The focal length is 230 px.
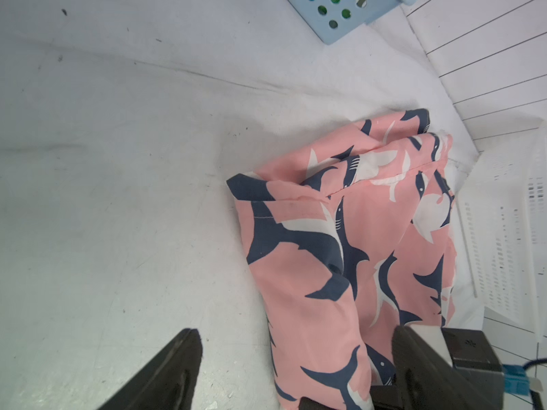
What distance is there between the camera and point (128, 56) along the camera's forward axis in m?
0.142

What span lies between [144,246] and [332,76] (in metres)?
0.226

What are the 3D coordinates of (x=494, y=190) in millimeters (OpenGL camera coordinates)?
(383, 23, -377)

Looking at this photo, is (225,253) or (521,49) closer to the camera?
(225,253)

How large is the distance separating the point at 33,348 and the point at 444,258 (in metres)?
0.447

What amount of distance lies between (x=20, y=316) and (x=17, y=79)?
10.9cm

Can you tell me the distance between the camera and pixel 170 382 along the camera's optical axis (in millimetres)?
73

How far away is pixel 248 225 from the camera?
0.164 m

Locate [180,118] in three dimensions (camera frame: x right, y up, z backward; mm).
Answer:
(-62, 55, -159)

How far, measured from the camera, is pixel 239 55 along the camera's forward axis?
18.0 cm

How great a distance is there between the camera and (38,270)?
4.90 inches

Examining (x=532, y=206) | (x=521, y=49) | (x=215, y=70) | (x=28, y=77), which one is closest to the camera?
(x=28, y=77)

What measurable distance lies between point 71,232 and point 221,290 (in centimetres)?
9.7

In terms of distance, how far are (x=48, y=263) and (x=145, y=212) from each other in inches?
1.98

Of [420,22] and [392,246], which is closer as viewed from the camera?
[392,246]

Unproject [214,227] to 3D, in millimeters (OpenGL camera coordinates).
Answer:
(-43, -16, -174)

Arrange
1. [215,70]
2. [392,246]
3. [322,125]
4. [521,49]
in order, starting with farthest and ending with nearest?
1. [521,49]
2. [392,246]
3. [322,125]
4. [215,70]

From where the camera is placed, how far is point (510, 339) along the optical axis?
536 mm

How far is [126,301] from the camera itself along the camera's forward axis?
14.6cm

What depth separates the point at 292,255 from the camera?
15.5 centimetres

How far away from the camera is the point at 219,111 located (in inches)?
6.82

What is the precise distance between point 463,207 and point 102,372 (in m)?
0.567

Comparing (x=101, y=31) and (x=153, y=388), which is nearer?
(x=153, y=388)
